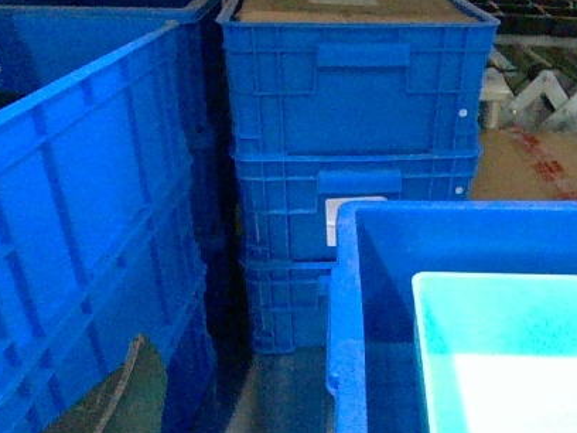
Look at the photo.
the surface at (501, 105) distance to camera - 1.123 metres.
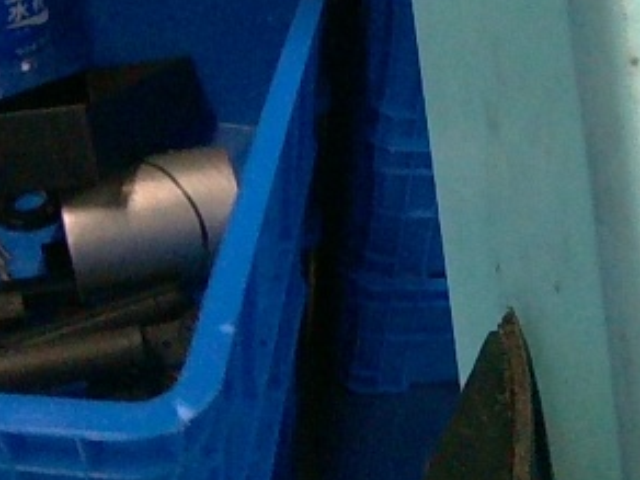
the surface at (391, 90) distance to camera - 0.666 metres.
